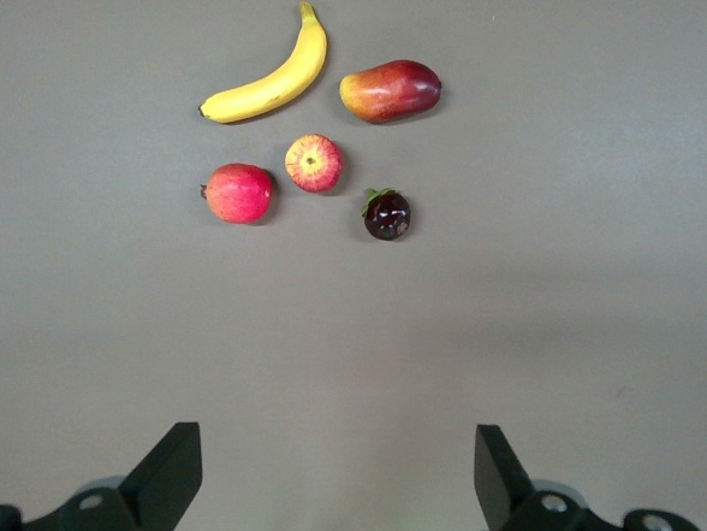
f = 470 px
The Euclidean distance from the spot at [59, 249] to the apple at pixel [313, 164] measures 38.6 centimetres.
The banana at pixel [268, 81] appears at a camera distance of 57.6 centimetres.
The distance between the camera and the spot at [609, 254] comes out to 61.1 centimetres.
